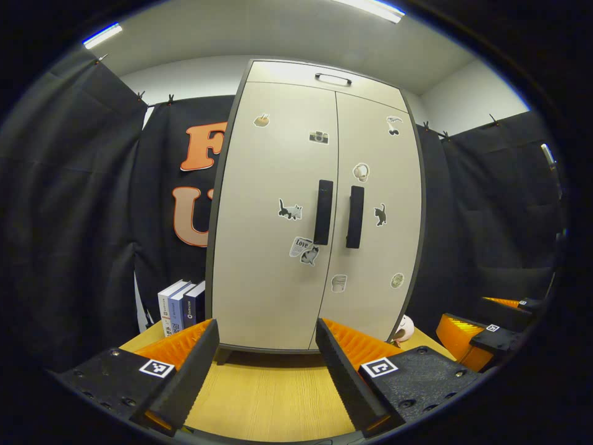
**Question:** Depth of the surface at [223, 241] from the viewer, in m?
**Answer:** 0.402m

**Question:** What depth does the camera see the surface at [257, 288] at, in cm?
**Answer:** 41.4cm

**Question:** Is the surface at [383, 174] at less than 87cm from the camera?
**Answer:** yes

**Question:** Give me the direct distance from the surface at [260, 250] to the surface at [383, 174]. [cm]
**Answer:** 36.1cm

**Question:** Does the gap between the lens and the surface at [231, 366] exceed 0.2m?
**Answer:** yes

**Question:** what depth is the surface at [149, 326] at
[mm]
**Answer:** 791mm

